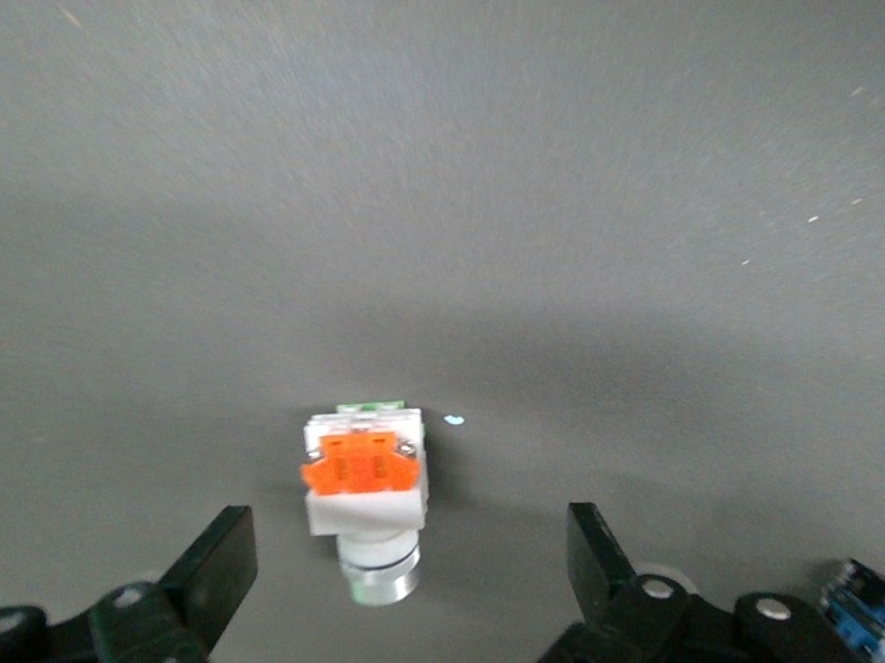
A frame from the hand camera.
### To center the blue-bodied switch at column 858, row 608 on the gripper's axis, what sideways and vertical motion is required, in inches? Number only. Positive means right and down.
(+6.3, +1.5)

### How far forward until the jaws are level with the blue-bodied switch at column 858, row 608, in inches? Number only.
1.0

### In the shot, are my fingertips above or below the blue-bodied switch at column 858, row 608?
above

